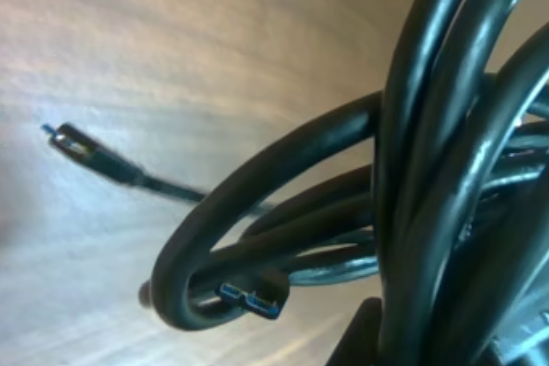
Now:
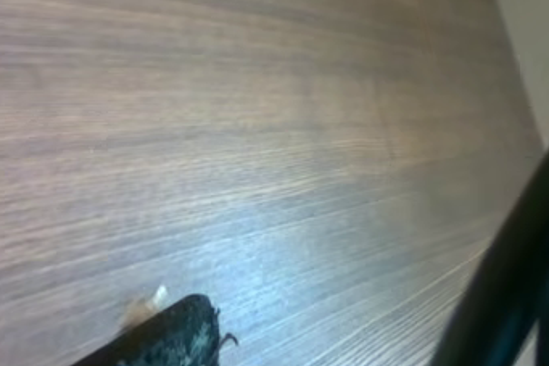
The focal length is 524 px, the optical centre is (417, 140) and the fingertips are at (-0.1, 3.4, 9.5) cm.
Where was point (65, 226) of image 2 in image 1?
out of view
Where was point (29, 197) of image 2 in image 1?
out of view
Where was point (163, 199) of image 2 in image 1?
[97, 70]
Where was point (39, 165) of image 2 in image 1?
out of view
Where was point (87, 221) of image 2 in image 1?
[17, 64]
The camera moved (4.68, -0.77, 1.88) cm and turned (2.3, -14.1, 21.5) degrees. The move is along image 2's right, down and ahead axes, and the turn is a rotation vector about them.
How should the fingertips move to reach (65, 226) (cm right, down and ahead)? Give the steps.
In image 1: out of view, so can't triangulate
Depth: about 26.5 cm
Right of the camera: about -18.1 cm
Down from the camera: about 4.4 cm
Offset = (right, down, depth) - fingertips = (-18.1, 4.4, 26.5) - (-0.1, 3.4, 9.5) = (-18.0, 1.0, 17.0) cm
Would closing now pinch that exact spot? no
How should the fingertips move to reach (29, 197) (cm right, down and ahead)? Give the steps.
In image 1: out of view, so can't triangulate
Depth: about 25.6 cm
Right of the camera: about -19.2 cm
Down from the camera: about 2.8 cm
Offset = (right, down, depth) - fingertips = (-19.2, 2.8, 25.6) - (-0.1, 3.4, 9.5) = (-19.1, -0.6, 16.1) cm
Would closing now pinch that exact spot? no
